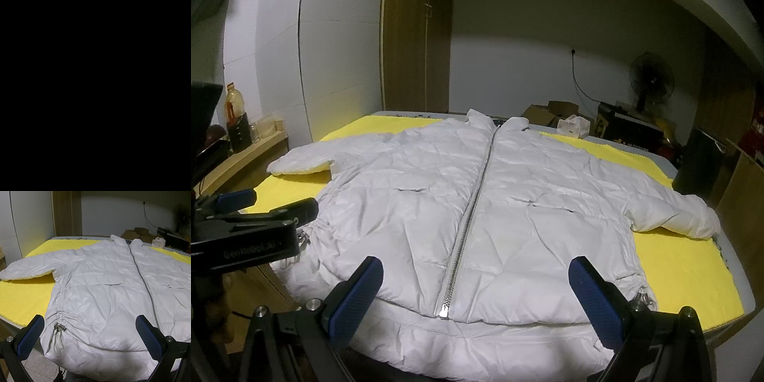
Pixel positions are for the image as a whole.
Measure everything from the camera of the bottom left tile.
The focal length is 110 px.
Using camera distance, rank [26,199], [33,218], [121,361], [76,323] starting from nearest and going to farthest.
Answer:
[121,361], [76,323], [26,199], [33,218]

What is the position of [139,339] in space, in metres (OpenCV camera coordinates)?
(0.091, 0.110, 0.195)

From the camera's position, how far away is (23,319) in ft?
0.815

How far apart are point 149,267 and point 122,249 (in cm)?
18.3

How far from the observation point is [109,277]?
1.147ft

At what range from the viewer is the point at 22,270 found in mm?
378

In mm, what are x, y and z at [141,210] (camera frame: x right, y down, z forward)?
(833, -1322, 1442)

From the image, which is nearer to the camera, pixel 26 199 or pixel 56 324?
pixel 56 324

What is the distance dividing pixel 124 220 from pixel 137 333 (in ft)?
6.454

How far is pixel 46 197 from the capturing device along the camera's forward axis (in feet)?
1.946

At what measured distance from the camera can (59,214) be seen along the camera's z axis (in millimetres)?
900

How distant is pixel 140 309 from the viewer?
0.836ft

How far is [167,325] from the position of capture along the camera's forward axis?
8.68 inches

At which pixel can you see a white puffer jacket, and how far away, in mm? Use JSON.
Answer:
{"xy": [109, 292], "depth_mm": 298}

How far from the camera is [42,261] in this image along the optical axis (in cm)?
45.4

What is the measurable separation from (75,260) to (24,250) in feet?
1.242

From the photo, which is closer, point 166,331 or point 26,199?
point 166,331

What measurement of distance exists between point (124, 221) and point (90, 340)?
2.002 meters

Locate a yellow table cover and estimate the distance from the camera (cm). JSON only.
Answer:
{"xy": [21, 295], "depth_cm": 31.3}
